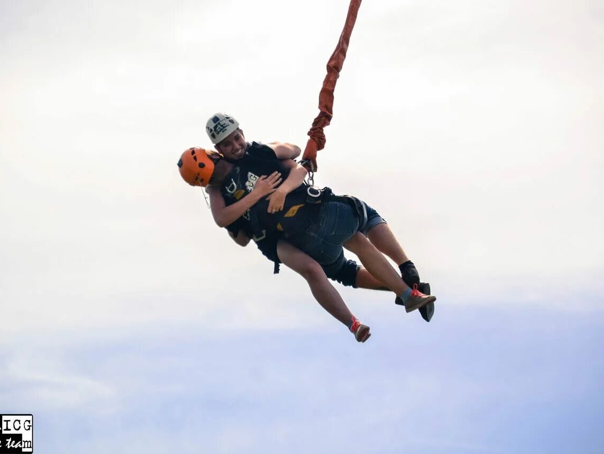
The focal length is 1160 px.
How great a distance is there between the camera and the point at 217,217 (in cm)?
1492

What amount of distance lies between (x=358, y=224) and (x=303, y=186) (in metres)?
0.93

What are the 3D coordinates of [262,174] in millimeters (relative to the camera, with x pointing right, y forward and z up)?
(-509, 15068, 681)

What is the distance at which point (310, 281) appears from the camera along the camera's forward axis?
15180mm

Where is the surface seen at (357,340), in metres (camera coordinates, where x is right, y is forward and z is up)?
(0.73, 15.15, -1.47)

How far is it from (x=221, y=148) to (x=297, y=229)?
145 cm

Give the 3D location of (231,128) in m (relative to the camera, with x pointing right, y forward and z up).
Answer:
(-0.91, 14.98, 1.26)

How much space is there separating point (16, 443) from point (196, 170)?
428 inches

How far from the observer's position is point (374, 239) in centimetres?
1590

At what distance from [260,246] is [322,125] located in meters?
1.79

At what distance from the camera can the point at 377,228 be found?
1589cm

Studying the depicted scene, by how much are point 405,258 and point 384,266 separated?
55 centimetres

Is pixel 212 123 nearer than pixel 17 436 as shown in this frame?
Yes

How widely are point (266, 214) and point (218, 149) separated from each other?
1.10m

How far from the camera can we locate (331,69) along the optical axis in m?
15.5

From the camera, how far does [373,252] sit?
1548cm

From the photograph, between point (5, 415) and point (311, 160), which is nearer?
point (311, 160)

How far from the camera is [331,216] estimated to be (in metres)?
15.3

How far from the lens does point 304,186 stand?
50.0ft

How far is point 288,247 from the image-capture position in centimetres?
1523
